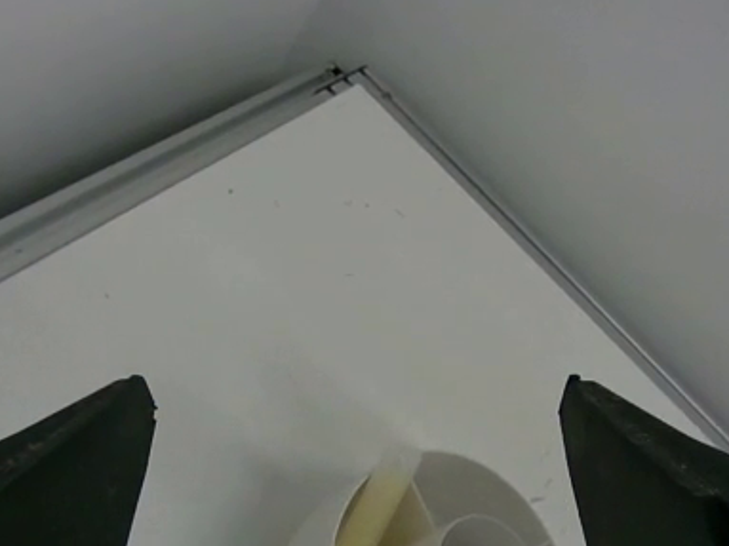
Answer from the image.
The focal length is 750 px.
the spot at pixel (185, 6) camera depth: 0.585 metres.
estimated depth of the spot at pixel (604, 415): 0.122 metres.
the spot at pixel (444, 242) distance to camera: 0.639 metres.
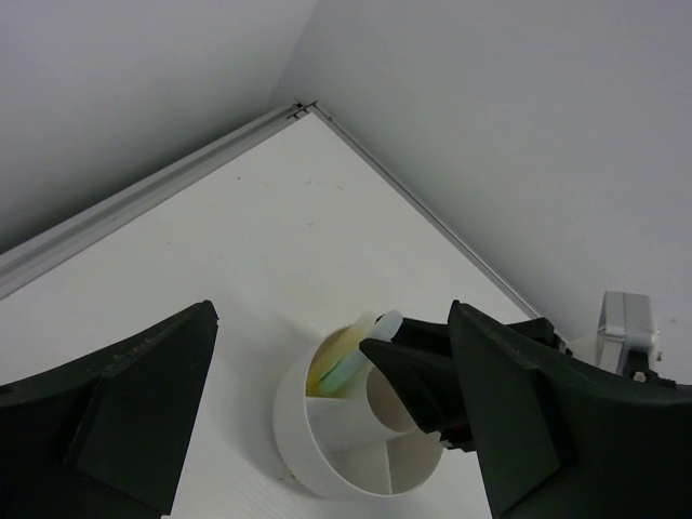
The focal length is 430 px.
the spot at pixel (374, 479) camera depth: 0.359 metres.
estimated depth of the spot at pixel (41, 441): 0.066 metres.
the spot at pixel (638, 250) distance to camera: 0.652 metres.
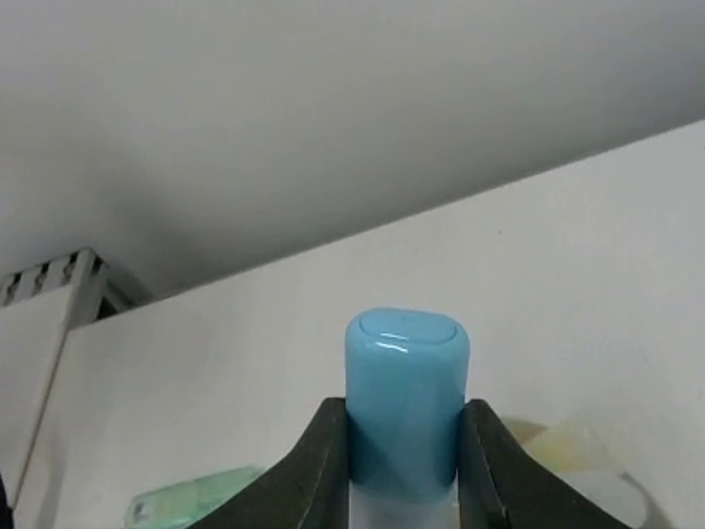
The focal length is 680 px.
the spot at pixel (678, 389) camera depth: 0.313 metres.
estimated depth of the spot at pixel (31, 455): 0.472 metres.
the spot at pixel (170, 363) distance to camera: 0.476 metres.
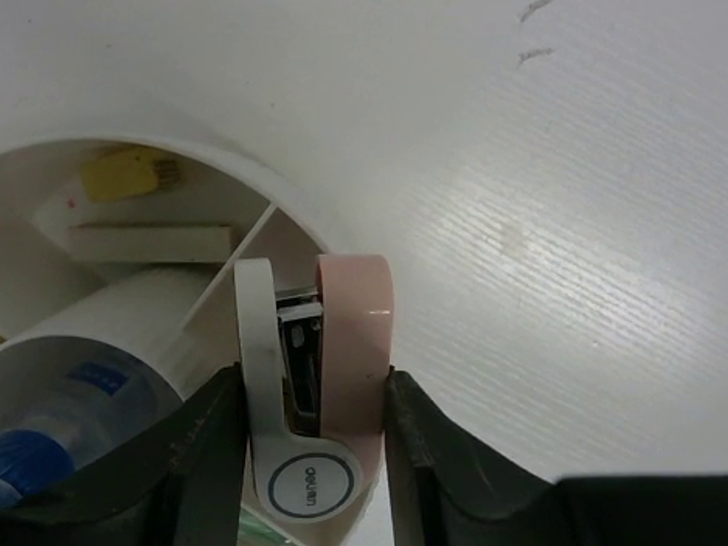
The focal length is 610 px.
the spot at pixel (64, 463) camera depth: 0.131 metres.
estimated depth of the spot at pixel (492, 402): 0.262 metres.
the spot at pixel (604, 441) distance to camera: 0.266 metres.
